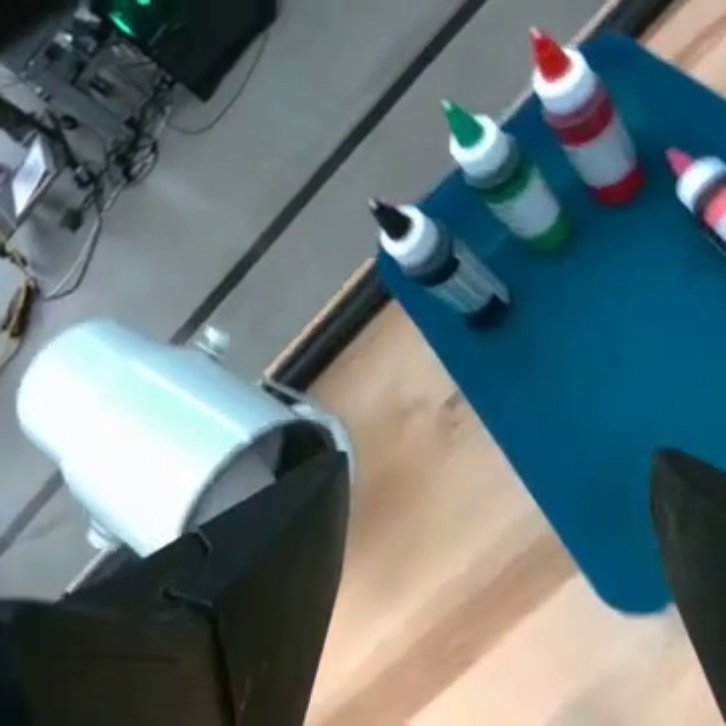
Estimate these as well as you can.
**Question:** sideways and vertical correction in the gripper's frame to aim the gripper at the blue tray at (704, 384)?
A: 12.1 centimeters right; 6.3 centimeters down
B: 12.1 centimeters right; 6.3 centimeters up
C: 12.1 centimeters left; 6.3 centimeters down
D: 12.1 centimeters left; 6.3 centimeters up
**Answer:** A

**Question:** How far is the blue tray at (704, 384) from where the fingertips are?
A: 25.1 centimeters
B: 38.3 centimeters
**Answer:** A

